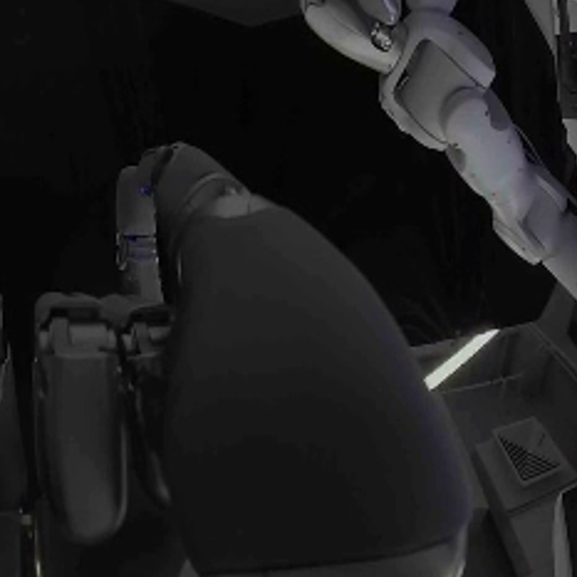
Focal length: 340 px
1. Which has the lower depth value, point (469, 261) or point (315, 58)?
The nearer one is point (315, 58).
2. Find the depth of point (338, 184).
1120 mm.
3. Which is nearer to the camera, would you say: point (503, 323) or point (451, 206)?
Going with point (451, 206).
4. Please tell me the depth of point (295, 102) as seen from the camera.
About 981 mm.
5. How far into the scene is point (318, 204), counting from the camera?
About 1130 mm from the camera.
